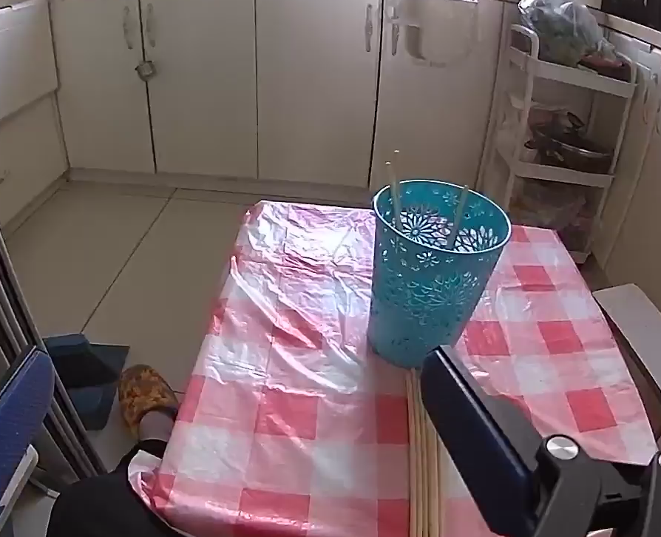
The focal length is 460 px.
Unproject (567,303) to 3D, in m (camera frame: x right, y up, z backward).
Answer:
(0.326, -0.054, -0.561)

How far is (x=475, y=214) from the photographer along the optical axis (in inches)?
17.82

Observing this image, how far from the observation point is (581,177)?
1137 mm

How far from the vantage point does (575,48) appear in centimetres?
93.1

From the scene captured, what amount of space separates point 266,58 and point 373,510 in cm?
124.1

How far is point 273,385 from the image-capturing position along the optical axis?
0.43 m

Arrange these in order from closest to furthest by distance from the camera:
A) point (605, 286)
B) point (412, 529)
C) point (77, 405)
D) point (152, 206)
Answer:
point (412, 529) → point (77, 405) → point (605, 286) → point (152, 206)

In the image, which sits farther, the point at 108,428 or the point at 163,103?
the point at 163,103

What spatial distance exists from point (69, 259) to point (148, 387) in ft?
2.07

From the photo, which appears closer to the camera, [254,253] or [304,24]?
[254,253]

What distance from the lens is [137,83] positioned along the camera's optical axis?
4.211 feet

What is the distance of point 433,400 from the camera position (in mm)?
110

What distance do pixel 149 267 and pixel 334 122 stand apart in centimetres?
70.7

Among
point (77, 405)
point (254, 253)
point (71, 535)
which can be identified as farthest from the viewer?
point (77, 405)

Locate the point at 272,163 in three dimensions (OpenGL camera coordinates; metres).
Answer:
(-0.187, 0.345, -1.457)

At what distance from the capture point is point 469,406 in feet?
0.31

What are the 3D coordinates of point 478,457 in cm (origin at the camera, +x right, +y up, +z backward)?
(3.3, -4.0, -8.7)

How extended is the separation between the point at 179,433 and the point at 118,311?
795 mm

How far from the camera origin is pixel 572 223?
50.64 inches

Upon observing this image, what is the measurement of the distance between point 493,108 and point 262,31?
0.74 m

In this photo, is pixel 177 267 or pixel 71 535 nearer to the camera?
pixel 71 535

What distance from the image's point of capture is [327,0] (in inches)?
44.50

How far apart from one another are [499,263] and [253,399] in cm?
39.8
